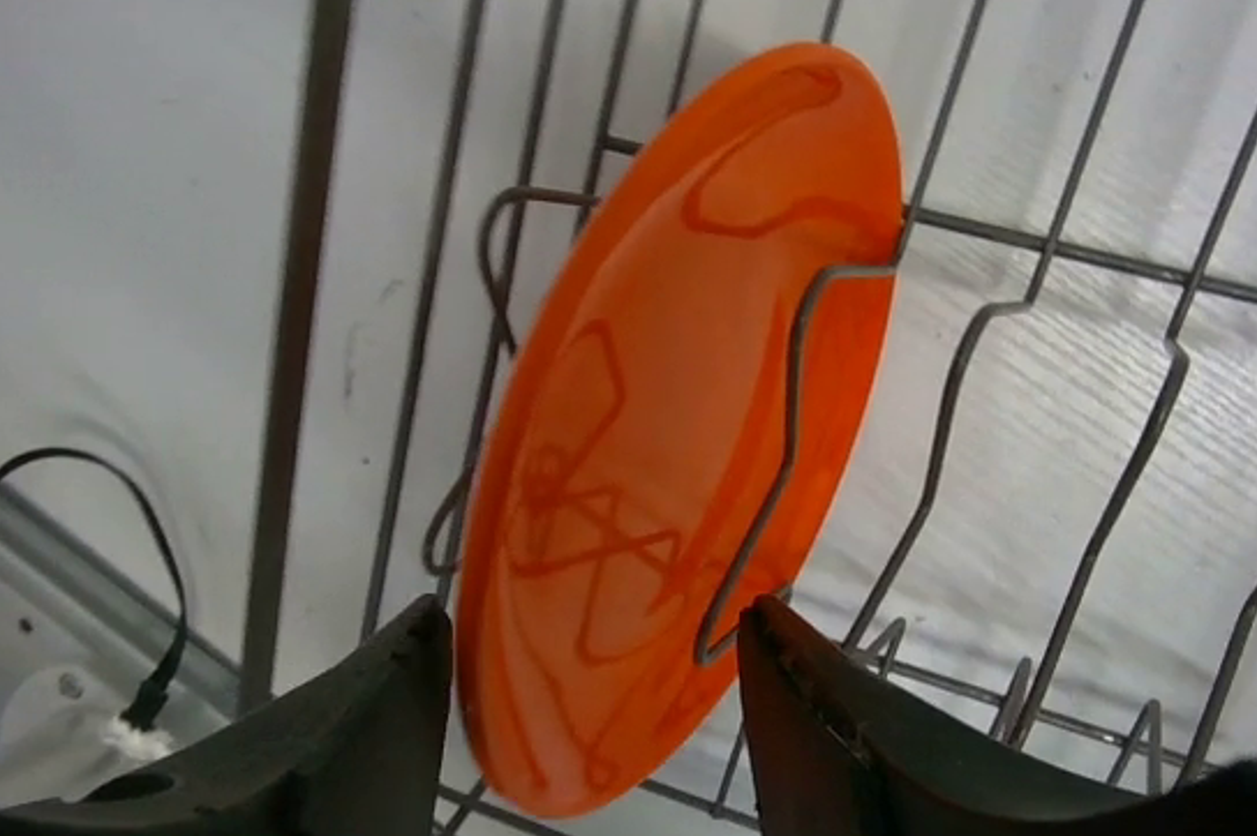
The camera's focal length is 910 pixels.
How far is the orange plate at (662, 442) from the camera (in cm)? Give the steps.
True size ≈ 13.2 cm
Opposite edges: (524, 813), (824, 48)
Apparent size = √((824 - 524)² + (813 - 48)²) = 822 px
Distance = focal length · true size / apparent size = 910 · 13.2 / 822 = 14.6 cm
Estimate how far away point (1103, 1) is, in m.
0.201
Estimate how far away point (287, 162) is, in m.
0.264
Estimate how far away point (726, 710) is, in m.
0.268
